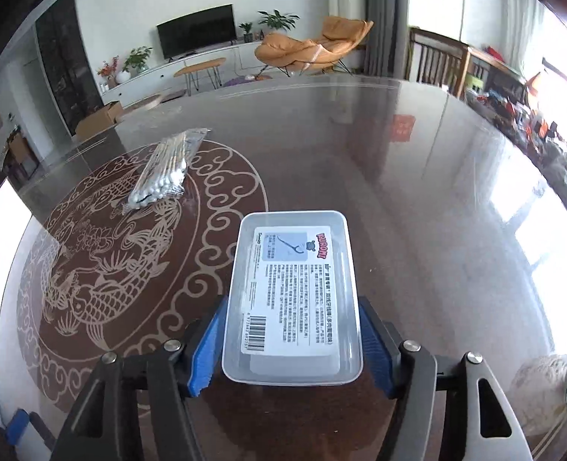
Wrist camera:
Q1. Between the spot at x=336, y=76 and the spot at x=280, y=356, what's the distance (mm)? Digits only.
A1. 496

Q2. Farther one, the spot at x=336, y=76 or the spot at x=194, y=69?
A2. spot at x=194, y=69

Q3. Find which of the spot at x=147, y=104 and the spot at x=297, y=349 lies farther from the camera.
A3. spot at x=147, y=104

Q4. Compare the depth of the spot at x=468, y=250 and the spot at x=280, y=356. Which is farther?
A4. spot at x=468, y=250

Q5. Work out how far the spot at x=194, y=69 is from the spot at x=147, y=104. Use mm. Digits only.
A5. 640

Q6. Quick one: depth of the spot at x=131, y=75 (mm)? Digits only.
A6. 1867

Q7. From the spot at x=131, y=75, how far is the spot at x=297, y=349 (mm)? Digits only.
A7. 3225

